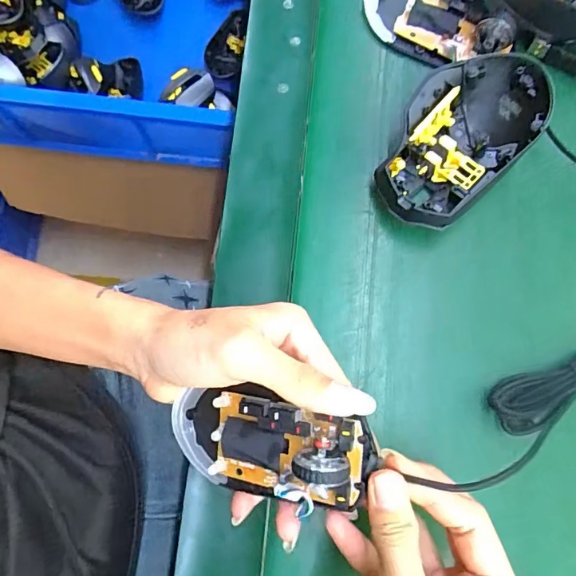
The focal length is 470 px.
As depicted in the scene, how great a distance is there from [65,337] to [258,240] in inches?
5.14

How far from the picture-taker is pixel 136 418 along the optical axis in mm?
370

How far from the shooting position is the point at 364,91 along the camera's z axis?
0.336 metres

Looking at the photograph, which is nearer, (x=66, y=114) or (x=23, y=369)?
(x=23, y=369)

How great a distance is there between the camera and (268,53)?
0.335m

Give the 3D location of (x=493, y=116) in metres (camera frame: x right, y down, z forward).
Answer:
(0.138, -0.115, 0.318)

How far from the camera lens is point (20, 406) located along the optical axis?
1.025ft

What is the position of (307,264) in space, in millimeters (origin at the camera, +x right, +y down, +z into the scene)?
(13, -16, 313)

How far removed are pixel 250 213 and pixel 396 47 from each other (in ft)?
0.532

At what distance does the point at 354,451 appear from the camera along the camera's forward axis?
22.3 centimetres

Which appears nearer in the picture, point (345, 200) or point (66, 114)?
point (345, 200)

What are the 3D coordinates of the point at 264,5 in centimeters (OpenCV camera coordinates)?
(-1.7, -20.6, 34.6)

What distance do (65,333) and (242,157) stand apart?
16.0 cm

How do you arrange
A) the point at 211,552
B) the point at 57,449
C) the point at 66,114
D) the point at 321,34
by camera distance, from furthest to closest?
1. the point at 66,114
2. the point at 321,34
3. the point at 57,449
4. the point at 211,552

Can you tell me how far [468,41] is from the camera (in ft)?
1.091

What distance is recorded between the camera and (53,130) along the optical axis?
64.3 cm

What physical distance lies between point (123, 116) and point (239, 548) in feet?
1.632

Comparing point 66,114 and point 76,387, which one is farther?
point 66,114

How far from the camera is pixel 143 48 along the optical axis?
30.25 inches

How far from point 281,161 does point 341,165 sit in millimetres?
42

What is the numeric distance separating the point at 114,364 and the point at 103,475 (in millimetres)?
96

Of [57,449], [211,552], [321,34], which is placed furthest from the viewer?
[321,34]

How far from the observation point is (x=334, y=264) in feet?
1.023
